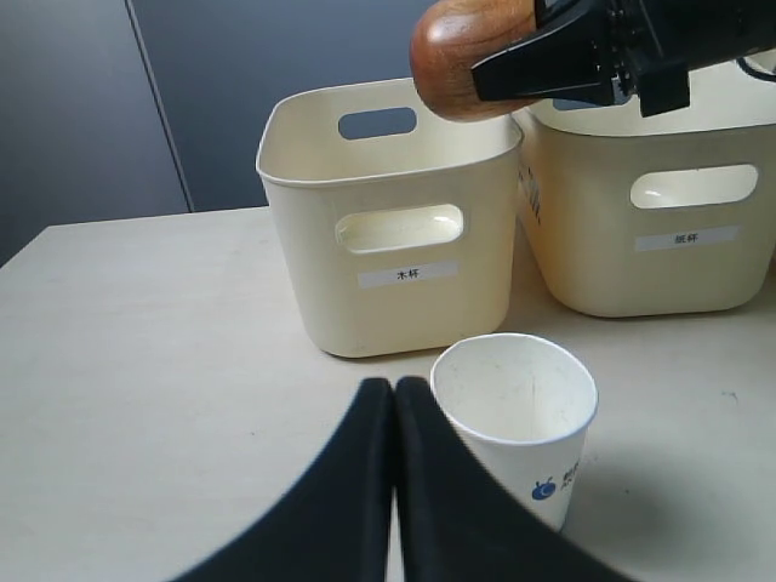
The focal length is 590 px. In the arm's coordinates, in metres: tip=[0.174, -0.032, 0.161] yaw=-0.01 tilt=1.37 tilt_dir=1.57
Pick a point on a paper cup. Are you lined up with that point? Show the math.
Paper cup: pixel (515, 418)
Spot straight below the gripper: below the picture
Error right in the picture ~ 0.059 m
Error up in the picture ~ 0.145 m
Picture right, in the arm's axes = (cos(yaw), sin(yaw)) = (cos(-0.01), sin(-0.01)) = (1.000, -0.010)
Picture up, in the arm's axes = (-sin(yaw), cos(yaw)) = (0.010, 1.000)
Move = error right * picture right + error up * picture up = 0.059 * (1.000, -0.010) + 0.145 * (0.010, 1.000) = (0.060, 0.144) m
New position = tip + move = (0.174, -0.032) + (0.060, 0.144) = (0.234, 0.112) m
Distance to move = sqrt(0.060**2 + 0.144**2) = 0.156 m
Lined up (within 0.02 m)? 0.156 >= 0.02, so no
